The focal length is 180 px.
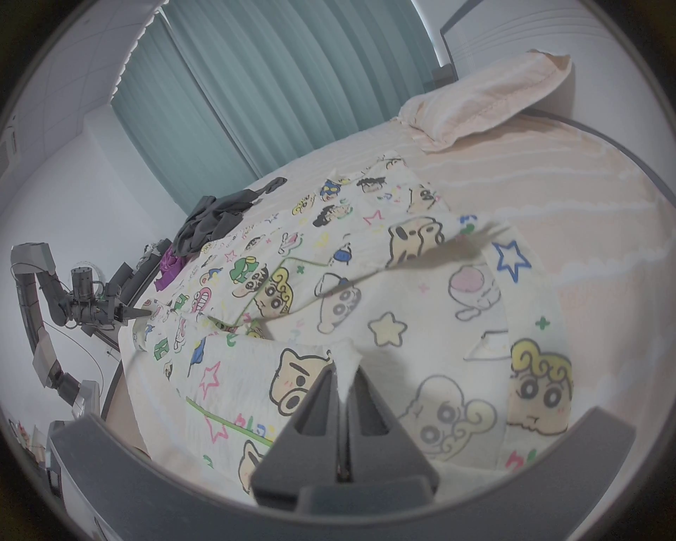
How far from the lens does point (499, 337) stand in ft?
0.239

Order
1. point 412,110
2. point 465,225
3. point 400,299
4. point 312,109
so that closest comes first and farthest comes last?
point 465,225 < point 400,299 < point 412,110 < point 312,109

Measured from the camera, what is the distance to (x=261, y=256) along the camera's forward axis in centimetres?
25.3

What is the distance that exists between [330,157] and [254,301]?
24.05 inches

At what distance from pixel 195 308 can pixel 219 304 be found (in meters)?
0.085

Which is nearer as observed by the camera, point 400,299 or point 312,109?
point 400,299

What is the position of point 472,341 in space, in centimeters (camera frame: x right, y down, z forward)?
(7.2, 3.8, 8.0)

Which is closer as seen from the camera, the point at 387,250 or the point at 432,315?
the point at 432,315

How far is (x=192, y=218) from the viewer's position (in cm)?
53.7

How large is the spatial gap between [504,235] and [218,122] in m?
2.137

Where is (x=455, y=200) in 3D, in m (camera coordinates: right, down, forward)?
(0.125, -0.075, 0.166)

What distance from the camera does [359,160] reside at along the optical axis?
0.397 m

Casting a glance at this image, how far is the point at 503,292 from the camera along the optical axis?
87mm

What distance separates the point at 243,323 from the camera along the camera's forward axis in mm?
160

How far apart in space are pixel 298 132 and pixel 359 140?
95.2cm

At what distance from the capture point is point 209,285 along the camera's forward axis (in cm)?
25.8

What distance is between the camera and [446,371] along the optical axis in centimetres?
7.7

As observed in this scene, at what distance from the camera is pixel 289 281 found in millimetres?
167

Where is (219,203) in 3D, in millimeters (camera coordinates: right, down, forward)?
(-395, -224, 524)

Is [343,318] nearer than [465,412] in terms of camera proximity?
No

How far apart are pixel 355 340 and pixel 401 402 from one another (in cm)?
4.6

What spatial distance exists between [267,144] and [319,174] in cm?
135.8

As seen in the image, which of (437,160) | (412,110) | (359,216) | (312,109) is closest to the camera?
(359,216)
